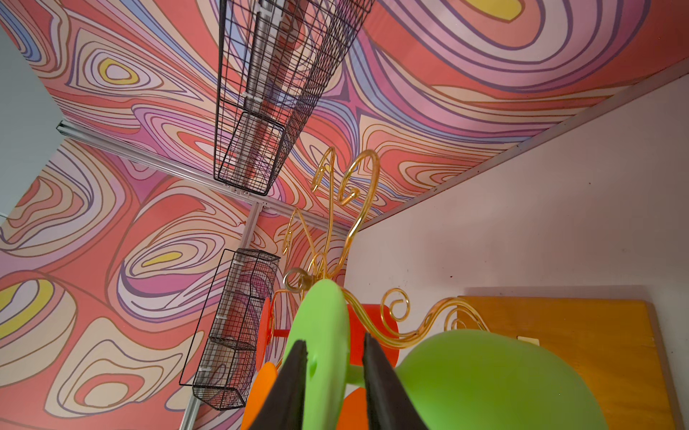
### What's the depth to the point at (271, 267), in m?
From where the picture was taken, the point at (271, 267) is about 0.821 metres away.

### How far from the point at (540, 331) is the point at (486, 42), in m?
A string stretched from the point at (486, 42) to the point at (540, 331) would measure 0.362 metres.

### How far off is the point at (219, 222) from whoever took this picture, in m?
The photo places the point at (219, 222) at a depth of 0.809 metres.

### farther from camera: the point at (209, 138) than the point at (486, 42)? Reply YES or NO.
YES

